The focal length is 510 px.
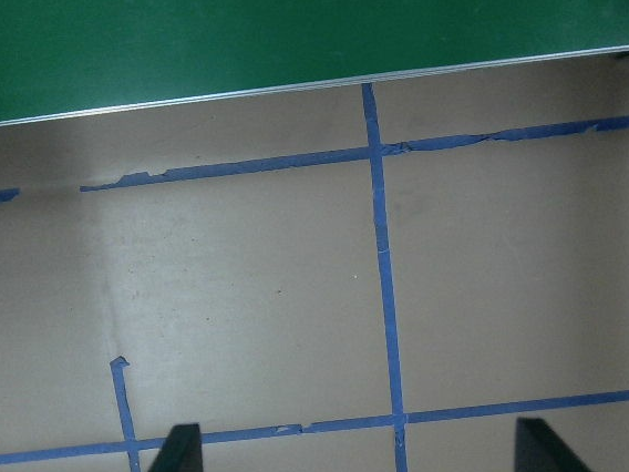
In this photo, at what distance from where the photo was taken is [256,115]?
16.87 inches

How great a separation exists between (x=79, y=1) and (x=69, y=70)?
4.6cm

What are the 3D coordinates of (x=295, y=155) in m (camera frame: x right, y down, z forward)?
(-0.016, -0.068, 0.433)

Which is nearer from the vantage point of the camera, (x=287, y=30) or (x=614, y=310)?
(x=287, y=30)

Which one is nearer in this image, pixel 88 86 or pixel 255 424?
pixel 88 86

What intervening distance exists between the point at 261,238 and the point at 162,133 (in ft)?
0.397

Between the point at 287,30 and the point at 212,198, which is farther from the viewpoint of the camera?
the point at 212,198

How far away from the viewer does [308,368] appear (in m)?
0.461

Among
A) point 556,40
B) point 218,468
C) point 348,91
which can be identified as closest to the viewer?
point 556,40

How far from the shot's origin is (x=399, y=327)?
17.87 inches

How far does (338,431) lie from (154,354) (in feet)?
0.598

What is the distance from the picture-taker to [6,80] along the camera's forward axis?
358 millimetres

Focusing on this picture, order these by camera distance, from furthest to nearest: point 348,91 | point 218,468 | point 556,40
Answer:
point 218,468, point 348,91, point 556,40

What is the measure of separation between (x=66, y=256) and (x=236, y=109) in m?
0.196

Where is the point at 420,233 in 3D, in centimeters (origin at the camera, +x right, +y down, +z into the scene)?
(9.1, -0.2, 44.1)

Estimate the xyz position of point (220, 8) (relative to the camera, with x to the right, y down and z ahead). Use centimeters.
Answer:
(-6.3, -15.3, 34.8)

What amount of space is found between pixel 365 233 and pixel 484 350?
15.1 centimetres

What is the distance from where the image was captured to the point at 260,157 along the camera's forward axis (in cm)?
43.4

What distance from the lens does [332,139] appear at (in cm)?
43.0

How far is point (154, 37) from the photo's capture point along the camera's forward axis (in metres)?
0.351

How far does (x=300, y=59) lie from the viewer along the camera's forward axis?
34.9 cm

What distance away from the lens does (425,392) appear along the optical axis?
463mm

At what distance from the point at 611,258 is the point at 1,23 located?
509 millimetres
